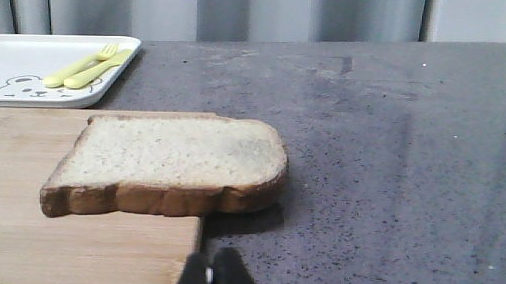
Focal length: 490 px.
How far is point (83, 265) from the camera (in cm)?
23.6
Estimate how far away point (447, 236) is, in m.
0.280
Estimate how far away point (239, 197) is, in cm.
27.1
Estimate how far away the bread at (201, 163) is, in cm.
29.3
